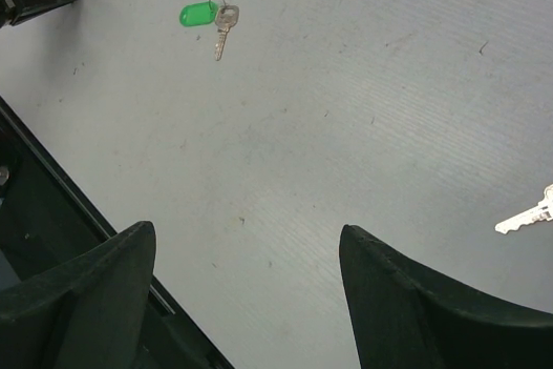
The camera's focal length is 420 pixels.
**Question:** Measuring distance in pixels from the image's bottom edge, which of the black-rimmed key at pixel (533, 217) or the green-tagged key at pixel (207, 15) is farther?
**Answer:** the green-tagged key

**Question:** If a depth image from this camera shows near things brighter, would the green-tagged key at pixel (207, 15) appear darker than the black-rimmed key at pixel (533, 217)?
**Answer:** yes

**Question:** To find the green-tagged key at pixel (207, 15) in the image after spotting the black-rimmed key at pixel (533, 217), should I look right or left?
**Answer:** left

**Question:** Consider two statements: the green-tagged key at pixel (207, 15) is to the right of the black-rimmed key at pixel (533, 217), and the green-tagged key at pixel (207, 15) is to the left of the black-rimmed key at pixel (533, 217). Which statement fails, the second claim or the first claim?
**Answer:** the first claim

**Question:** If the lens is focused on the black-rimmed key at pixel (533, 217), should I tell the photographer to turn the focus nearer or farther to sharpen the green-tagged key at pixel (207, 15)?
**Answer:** farther

